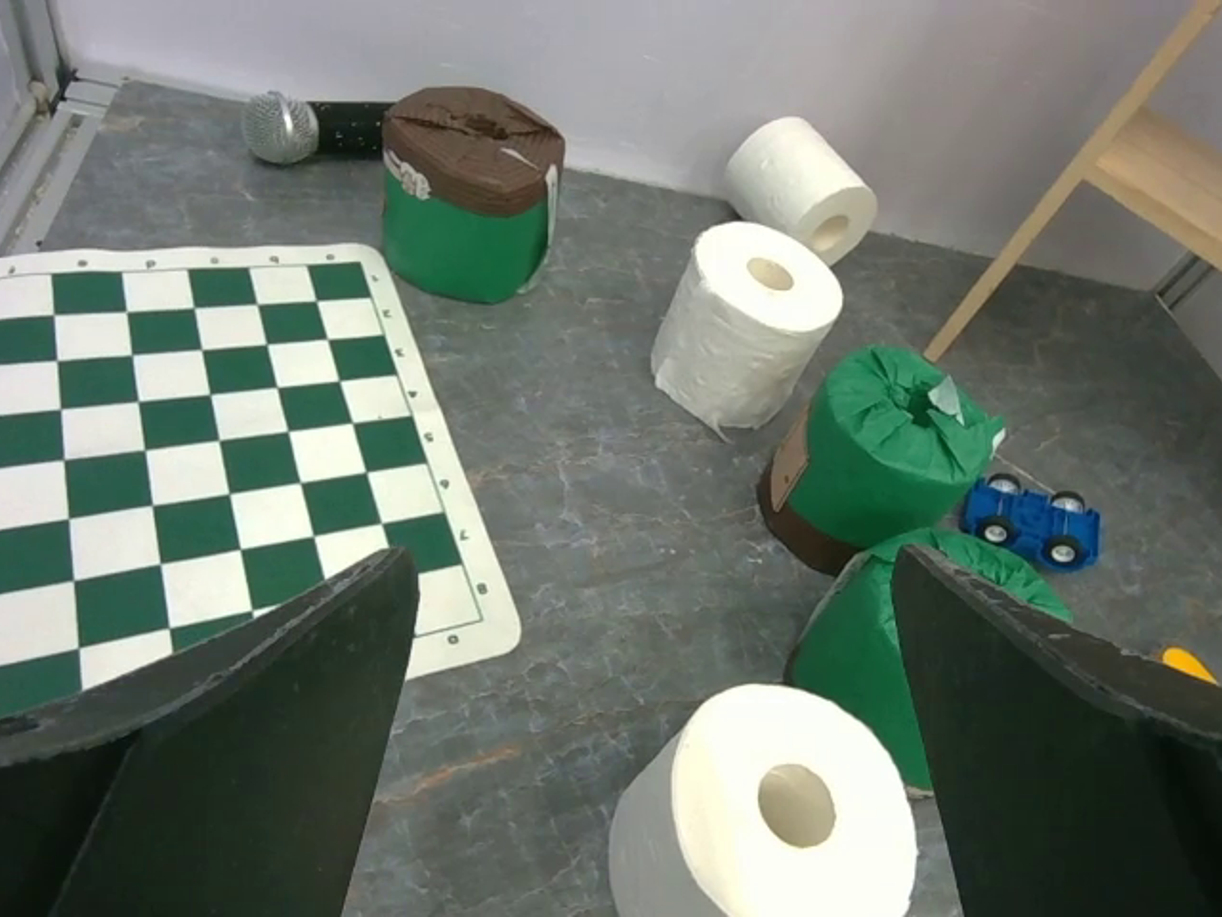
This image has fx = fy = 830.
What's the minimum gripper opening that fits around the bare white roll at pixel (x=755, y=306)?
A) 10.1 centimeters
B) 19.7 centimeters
A
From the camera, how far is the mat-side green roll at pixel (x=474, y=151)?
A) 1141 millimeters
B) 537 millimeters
B
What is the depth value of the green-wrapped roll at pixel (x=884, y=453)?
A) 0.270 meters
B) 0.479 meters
B
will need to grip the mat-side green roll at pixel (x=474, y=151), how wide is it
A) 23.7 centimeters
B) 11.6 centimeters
B
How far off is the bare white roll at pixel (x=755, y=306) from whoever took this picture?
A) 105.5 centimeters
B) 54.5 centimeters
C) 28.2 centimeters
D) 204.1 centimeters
B
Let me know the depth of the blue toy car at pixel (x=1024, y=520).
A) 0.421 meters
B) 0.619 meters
B
